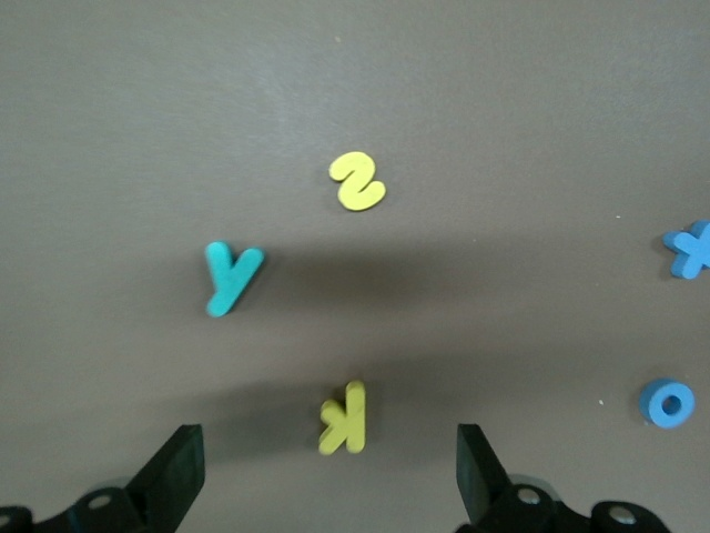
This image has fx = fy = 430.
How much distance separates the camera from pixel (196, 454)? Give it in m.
0.144 m
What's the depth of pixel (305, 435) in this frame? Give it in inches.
8.2 in
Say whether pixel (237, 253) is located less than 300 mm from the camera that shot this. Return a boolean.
true
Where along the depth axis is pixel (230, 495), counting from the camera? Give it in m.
0.210 m
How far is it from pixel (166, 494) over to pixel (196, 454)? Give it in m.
0.022 m
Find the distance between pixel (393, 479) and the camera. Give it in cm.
21.7 cm
